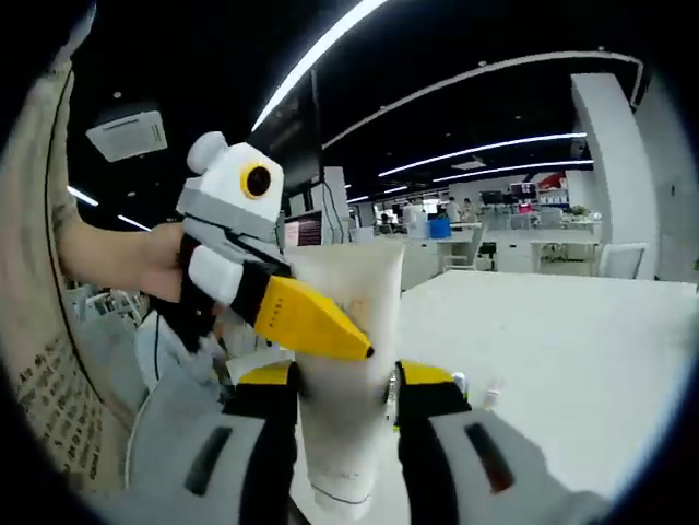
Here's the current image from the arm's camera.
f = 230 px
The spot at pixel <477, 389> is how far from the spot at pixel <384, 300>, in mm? My estimate is 381 millimetres.
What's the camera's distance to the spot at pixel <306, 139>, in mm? Roughly 547 millimetres from the viewpoint.
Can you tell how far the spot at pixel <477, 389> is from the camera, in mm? The camera is 317 millimetres from the spot at pixel <477, 389>.
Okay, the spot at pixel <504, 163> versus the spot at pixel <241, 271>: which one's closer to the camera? It looks like the spot at pixel <241, 271> is nearer.
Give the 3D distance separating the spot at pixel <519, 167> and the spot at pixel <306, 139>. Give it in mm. Estimated: 5970 millimetres.
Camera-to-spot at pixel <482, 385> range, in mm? I'd estimate 322 millimetres.
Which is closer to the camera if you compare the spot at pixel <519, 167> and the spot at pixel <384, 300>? Going with the spot at pixel <384, 300>.
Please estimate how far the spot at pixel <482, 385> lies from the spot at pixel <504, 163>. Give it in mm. roughly 6044 millimetres
